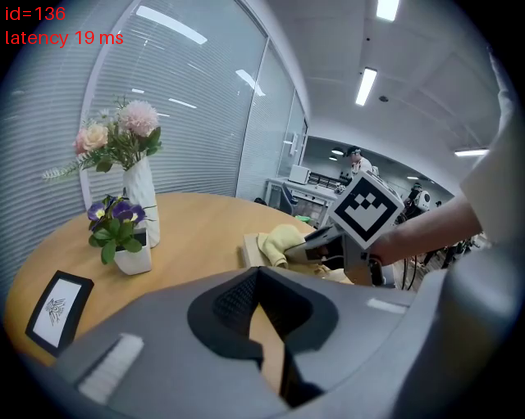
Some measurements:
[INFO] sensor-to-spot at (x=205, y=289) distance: 6.7 cm
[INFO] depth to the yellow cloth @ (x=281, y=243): 23.5 cm
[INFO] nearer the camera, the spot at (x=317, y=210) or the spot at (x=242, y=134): the spot at (x=242, y=134)
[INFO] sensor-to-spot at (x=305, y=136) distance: 347.5 cm
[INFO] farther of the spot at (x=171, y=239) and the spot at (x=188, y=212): the spot at (x=188, y=212)
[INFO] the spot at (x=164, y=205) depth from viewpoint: 43.6 cm
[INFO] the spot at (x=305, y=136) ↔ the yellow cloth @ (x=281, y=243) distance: 424.2 cm
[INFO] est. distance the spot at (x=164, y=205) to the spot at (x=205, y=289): 52.1 cm
